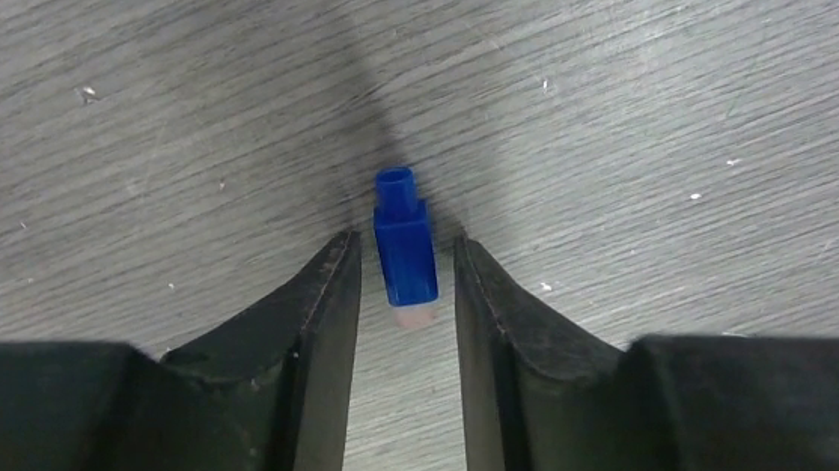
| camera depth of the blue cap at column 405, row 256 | 14 cm. |
